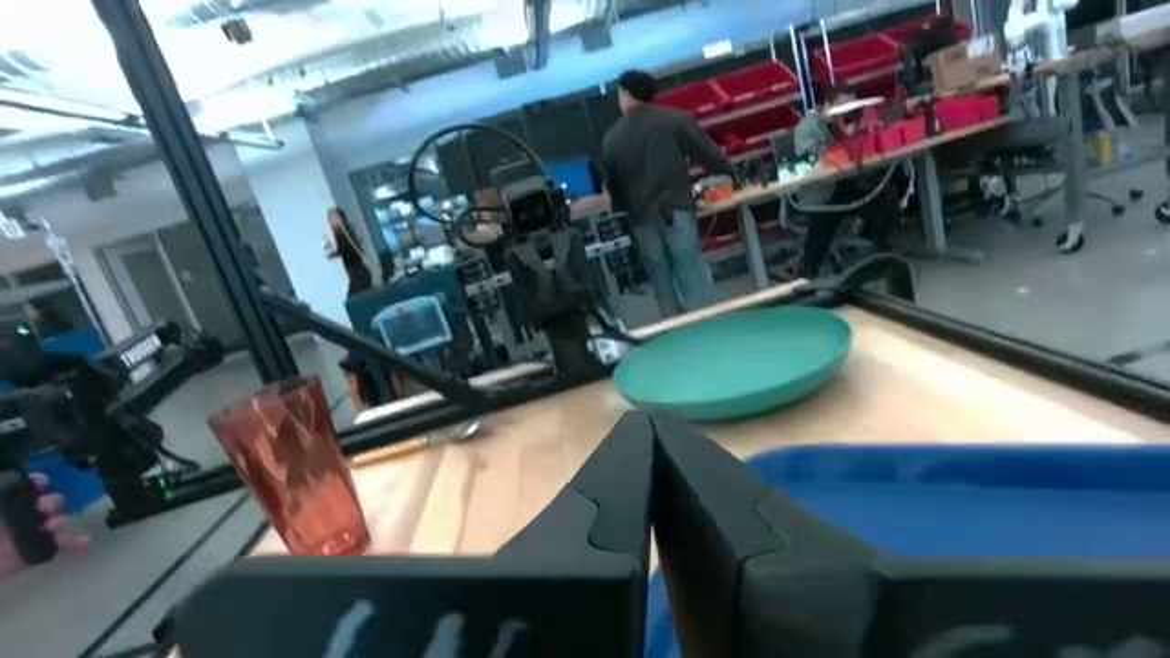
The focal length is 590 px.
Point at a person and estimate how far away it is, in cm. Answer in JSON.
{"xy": [660, 174], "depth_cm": 294.9}
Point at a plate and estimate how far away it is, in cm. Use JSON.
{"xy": [735, 359], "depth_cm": 70.0}
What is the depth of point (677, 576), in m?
0.08
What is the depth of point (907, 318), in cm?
64.4
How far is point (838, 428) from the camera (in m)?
0.49
